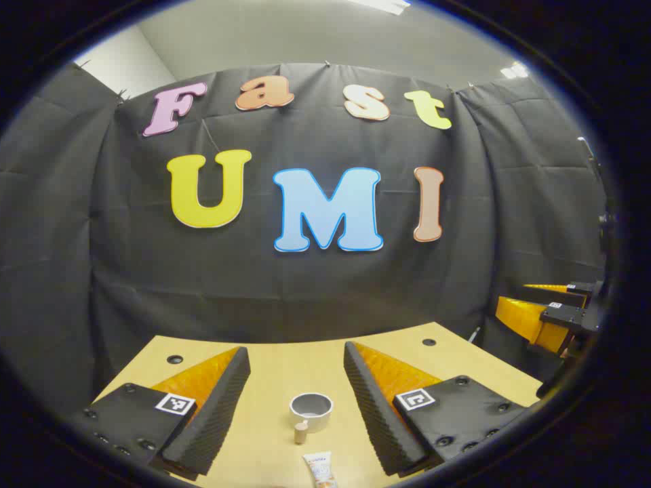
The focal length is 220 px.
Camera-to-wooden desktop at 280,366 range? 58.6 cm.
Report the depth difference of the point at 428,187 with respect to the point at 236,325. 16.1 cm.
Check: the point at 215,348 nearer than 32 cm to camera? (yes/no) No.
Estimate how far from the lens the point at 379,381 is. 9.1 cm.
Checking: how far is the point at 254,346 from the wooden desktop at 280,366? 16.9 cm.
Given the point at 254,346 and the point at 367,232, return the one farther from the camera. The point at 367,232.
